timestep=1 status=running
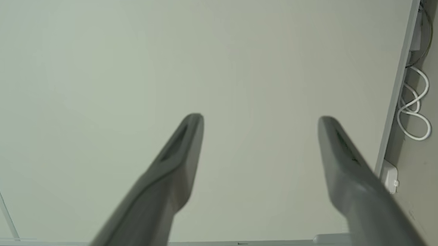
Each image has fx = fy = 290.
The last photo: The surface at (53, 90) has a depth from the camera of 81.3cm.
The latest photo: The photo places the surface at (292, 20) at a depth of 68.8cm.
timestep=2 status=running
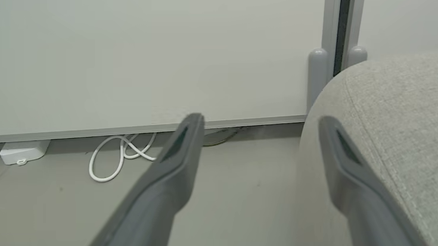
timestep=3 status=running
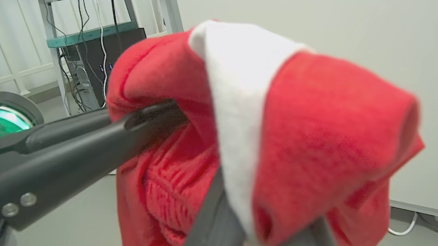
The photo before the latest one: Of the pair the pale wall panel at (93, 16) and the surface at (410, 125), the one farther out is the pale wall panel at (93, 16).
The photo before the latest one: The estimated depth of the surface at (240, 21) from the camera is 55.4cm.
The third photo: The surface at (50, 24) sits 183.6cm from the camera.
